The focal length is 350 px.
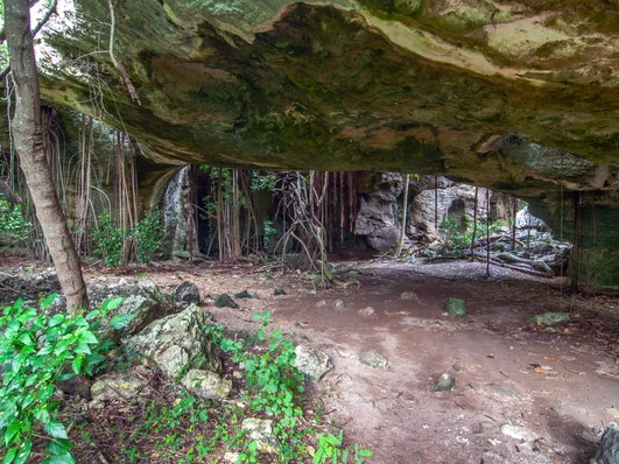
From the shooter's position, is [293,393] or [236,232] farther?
[236,232]

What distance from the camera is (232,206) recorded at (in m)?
7.25

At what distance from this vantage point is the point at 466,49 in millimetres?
1876

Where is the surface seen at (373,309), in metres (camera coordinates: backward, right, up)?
(-3.78, 0.69, -0.83)

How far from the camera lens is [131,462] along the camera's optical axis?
1483 millimetres

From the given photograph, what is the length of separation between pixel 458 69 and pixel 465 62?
0.12m

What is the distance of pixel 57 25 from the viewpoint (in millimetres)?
2703

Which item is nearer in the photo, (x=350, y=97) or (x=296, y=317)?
(x=350, y=97)

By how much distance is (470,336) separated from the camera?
10.3 feet

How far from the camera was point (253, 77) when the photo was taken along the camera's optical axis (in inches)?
121

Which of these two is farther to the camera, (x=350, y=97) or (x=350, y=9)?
(x=350, y=97)

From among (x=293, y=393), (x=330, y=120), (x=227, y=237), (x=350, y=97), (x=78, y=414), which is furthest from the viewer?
(x=227, y=237)

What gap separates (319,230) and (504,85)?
353cm

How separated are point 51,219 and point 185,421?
1225 millimetres

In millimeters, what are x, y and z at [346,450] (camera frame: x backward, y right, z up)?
(-1735, 184, -1072)

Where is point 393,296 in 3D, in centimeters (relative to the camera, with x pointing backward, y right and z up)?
(-439, 105, -81)

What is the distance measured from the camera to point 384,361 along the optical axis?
104 inches

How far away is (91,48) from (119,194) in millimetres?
2952

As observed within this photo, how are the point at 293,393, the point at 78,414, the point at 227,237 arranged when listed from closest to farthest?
the point at 78,414, the point at 293,393, the point at 227,237

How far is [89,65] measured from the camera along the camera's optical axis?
9.92ft

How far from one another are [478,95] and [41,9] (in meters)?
3.30

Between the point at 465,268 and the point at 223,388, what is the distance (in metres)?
6.07

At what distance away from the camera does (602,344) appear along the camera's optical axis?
3026 mm
